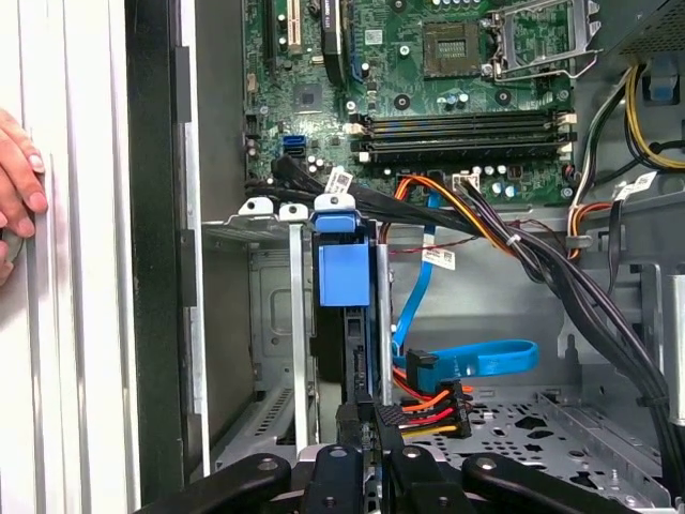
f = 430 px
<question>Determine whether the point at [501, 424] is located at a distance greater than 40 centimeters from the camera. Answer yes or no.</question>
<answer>No.</answer>
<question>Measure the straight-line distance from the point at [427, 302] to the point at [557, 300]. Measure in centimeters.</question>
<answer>About 10 centimeters.</answer>
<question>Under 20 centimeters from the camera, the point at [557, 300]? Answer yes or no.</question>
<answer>No.</answer>
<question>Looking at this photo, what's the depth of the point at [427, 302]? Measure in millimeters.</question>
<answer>About 337 millimeters.</answer>
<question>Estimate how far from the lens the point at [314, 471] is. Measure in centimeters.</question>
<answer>About 10 centimeters.</answer>
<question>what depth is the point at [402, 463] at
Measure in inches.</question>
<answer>About 4 inches.</answer>
